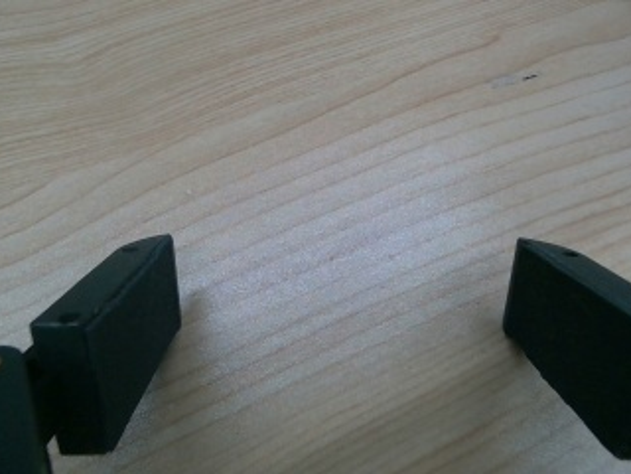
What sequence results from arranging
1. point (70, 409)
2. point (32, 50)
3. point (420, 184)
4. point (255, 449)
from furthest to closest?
1. point (32, 50)
2. point (420, 184)
3. point (255, 449)
4. point (70, 409)

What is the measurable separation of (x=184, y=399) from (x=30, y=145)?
9.1 cm

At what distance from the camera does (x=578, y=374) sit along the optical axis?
0.069 m

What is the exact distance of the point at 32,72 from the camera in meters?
0.140

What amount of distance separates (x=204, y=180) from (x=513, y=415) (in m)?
0.098

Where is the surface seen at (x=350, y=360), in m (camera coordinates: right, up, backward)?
(0.008, -0.029, -0.101)

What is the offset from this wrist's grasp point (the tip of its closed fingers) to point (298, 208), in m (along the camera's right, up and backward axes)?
(-0.011, 0.016, -0.006)

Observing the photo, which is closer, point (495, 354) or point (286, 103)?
point (495, 354)

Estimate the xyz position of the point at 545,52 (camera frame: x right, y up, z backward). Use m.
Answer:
(0.081, 0.065, -0.152)

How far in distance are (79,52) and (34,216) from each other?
66 mm

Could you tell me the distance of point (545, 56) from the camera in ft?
0.497

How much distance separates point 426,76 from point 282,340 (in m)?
0.100

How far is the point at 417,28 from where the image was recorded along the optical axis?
15.6 centimetres

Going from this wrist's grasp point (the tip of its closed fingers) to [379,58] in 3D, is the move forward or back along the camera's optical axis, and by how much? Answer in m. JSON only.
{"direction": "forward", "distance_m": 0.035}

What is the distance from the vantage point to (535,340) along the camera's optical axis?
8.0cm

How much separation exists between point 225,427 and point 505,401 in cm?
6.3

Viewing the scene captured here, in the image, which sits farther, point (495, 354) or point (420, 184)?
point (420, 184)

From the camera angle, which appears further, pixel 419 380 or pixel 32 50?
pixel 32 50

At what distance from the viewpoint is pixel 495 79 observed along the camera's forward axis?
14.5cm

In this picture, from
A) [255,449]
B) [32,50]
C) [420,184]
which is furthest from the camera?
[32,50]

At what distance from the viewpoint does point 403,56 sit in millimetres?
149

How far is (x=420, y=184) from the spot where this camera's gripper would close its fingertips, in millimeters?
35

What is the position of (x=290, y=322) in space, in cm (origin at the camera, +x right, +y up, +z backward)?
(-0.6, -2.1, -10.4)

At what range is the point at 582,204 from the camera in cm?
12.3

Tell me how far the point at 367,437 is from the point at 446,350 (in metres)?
0.027

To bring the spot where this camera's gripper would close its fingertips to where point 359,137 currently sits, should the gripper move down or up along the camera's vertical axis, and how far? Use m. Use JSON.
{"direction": "up", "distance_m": 0.038}

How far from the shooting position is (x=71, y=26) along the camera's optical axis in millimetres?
151
